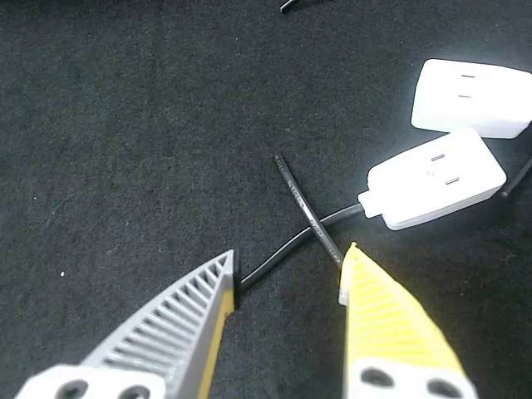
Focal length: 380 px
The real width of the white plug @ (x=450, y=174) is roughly 3.1 centimetres.
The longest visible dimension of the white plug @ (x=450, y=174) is 5.7 centimetres.
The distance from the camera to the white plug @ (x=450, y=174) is 15.8 centimetres.
